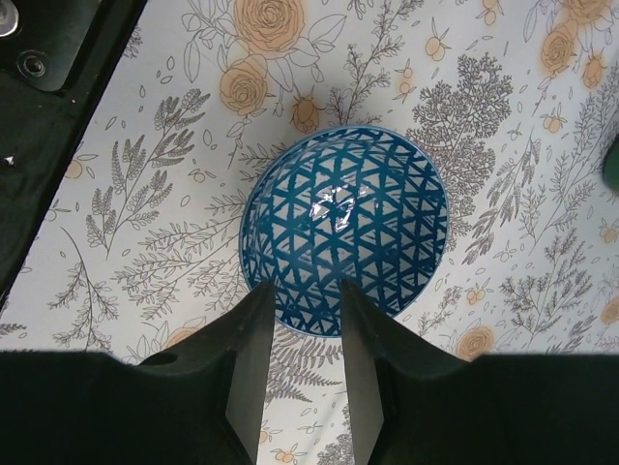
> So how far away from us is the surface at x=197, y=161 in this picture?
8.7 inches, roughly.
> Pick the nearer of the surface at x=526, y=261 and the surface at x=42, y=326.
The surface at x=42, y=326 is closest.
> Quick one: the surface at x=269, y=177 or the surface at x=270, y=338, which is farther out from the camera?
The surface at x=269, y=177 lies farther out.
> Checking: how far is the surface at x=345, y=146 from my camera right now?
8.3 inches, roughly.
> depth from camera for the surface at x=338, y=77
Maybe 9.0 inches.
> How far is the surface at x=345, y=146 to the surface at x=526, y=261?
8.2 inches
